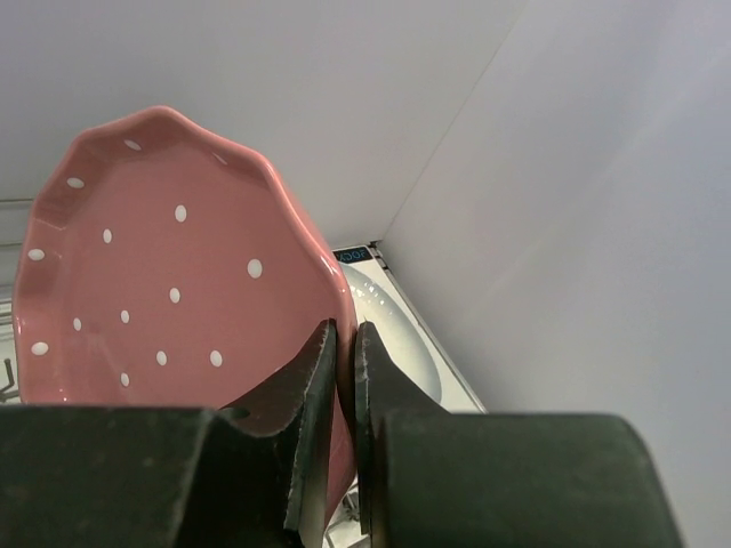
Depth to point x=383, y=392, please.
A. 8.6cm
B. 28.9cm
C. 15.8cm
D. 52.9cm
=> A
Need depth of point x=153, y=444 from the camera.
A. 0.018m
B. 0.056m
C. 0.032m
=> C
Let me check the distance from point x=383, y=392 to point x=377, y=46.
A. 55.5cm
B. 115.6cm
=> A
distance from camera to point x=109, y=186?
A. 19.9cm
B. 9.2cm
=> A
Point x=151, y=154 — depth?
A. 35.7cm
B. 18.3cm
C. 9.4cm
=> B
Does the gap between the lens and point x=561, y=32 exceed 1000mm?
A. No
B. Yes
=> A
